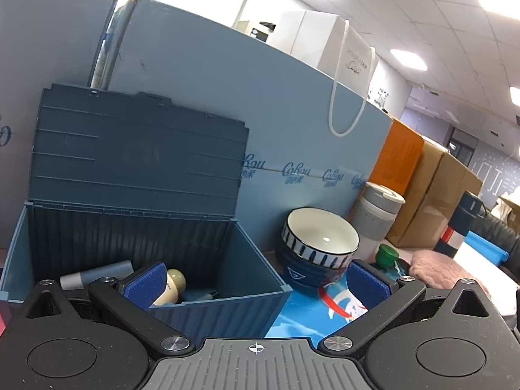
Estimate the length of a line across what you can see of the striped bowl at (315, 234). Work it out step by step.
Actual size: about 10.2 cm
Edges: (284, 223), (354, 251)
Apparent size = sqrt((354 - 284)^2 + (251 - 223)^2) = 75 px
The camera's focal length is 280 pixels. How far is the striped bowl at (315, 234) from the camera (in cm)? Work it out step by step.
Depth = focal length * actual size / apparent size = 280 * 10.2 / 75 = 38.1 cm
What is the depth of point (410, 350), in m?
0.052
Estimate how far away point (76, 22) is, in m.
0.164
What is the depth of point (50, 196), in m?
0.182
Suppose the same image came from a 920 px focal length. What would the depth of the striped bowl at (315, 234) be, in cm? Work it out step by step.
Depth = focal length * actual size / apparent size = 920 * 10.2 / 75 = 125.1 cm
